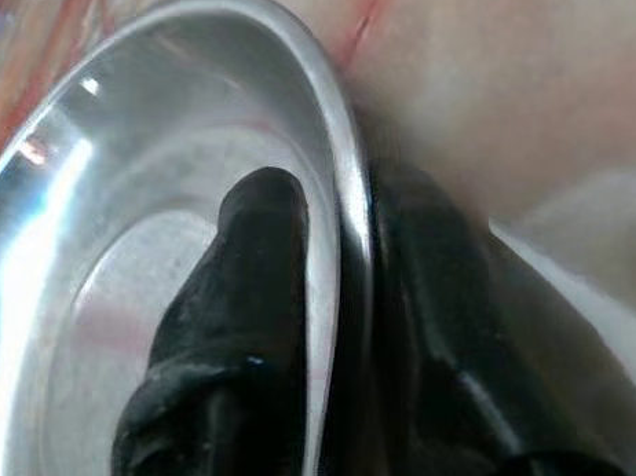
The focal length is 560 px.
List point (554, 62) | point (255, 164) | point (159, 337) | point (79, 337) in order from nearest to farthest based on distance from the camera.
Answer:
point (159, 337)
point (554, 62)
point (255, 164)
point (79, 337)

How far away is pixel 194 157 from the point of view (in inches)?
6.70

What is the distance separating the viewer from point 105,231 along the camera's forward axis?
0.634 ft

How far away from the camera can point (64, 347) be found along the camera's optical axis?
191 millimetres

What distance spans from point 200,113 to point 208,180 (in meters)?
0.022

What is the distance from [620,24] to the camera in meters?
0.097

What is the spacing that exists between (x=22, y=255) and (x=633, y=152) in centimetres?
19.5

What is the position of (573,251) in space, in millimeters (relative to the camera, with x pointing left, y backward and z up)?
(-41, -89, -2)

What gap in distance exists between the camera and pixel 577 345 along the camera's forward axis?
0.086 m

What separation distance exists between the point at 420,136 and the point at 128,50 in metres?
0.104

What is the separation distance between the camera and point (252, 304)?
0.207 feet

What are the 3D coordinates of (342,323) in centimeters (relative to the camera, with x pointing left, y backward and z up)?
(-0.3, -7.6, -1.2)

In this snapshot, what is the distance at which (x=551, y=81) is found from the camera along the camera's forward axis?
10.1cm

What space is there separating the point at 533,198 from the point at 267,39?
7.3 centimetres

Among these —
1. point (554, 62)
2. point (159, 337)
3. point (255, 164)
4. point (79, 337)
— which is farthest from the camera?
point (79, 337)

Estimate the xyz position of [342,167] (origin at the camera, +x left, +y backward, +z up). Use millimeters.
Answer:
(-4, -97, 12)

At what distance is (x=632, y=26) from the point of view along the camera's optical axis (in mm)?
95

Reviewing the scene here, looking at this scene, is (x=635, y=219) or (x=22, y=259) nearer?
(x=635, y=219)

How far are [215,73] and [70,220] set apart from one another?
81mm

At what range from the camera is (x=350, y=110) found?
10.6 centimetres

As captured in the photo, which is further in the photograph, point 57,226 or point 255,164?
point 57,226

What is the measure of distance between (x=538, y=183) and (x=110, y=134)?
14.5 centimetres

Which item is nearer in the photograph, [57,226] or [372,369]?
[372,369]
